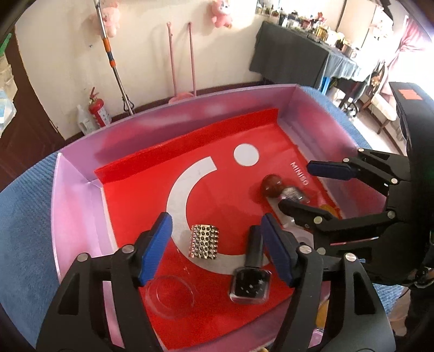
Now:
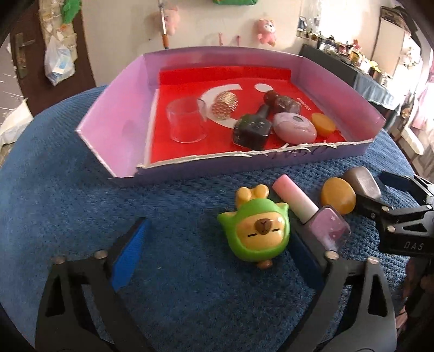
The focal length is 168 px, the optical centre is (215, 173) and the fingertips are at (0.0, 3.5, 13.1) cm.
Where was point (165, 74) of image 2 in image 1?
[103, 171]
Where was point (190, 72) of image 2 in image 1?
[138, 159]
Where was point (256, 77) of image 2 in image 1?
[233, 134]
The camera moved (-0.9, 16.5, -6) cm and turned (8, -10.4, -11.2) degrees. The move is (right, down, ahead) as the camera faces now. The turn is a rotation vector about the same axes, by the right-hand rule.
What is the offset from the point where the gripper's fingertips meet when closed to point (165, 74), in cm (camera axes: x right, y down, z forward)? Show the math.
Same point in image 1: (103, 171)
Lens distortion: too large to triangulate
Estimated depth ≈ 23.8 cm
Right of the camera ≈ -8.5 cm
Down from the camera ≈ -16.6 cm
From the fingertips = (right, down, depth) - fingertips = (-8.5, -16.6, 23.8) - (0.0, 3.5, 13.1) = (-8.5, -20.1, 10.7) cm
Between the fingers? no
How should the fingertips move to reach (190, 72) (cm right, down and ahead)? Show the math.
Same point in image 1: (138, 159)
Lens distortion: too large to triangulate
Estimated depth ≈ 24.4 cm
Right of the camera ≈ -4.3 cm
Down from the camera ≈ -16.9 cm
From the fingertips = (right, down, depth) - fingertips = (-4.3, -16.9, 24.4) - (0.0, 3.5, 13.1) = (-4.3, -20.4, 11.3) cm
Between the fingers? no
